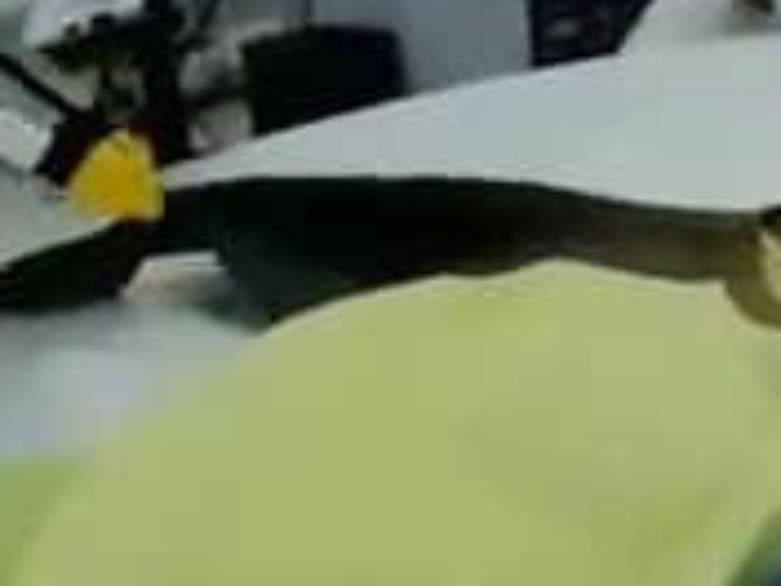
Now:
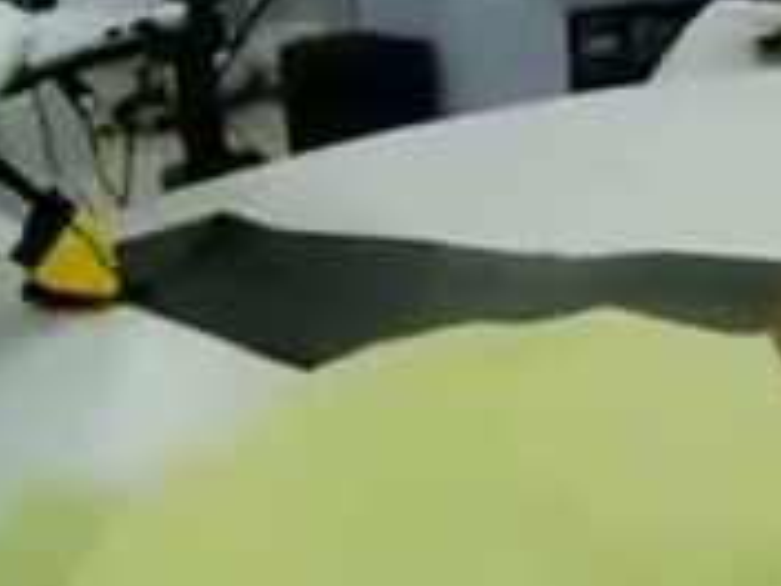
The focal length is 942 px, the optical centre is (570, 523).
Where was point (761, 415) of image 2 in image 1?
[708, 352]
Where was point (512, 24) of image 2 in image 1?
[474, 11]
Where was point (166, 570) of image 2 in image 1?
[127, 518]
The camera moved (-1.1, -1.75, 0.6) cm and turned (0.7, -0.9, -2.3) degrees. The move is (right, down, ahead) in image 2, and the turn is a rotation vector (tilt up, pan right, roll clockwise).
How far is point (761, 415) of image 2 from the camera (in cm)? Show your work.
In image 1: (708, 352)
Lens distortion: small
With the camera's turn undone = (708, 352) rotated by (-0.7, 0.9, 2.3) degrees = (729, 369)
Parallax in y = 369 - 415 = -46 px
Pixels from centre = 369 - 523 = -154 px
Depth = (focal length · move down - pixels from centre · move ahead) / parallax = (942 · (-1.75) - (-154) · 0.6) / (-46) = (-1648.5 - (-92.4)) / (-46) = -1556.1 / (-46) = 33.8 cm
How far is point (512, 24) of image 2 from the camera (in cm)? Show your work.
In image 1: (474, 11)
Lens distortion: too large to triangulate
Estimated depth ≈ 213.3 cm
